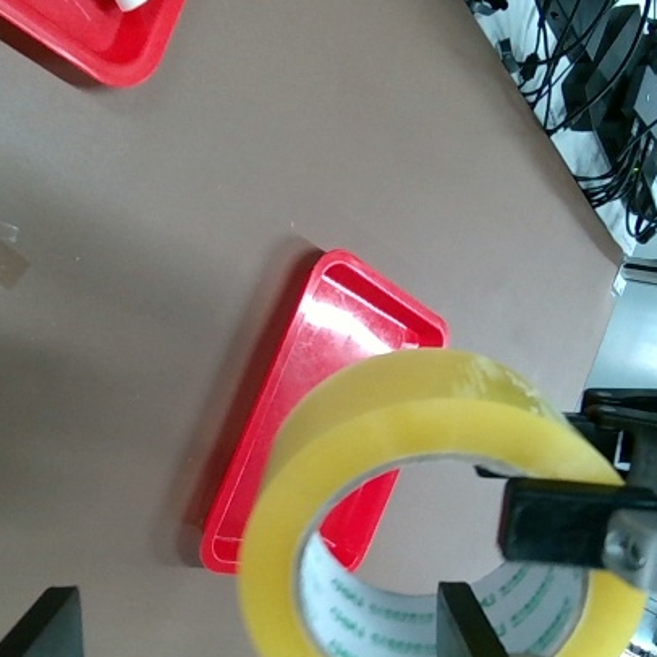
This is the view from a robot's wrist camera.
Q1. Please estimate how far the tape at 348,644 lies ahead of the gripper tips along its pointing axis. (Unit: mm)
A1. 76

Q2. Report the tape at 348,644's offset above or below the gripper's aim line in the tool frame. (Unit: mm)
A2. down 56

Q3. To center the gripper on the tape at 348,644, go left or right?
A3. right

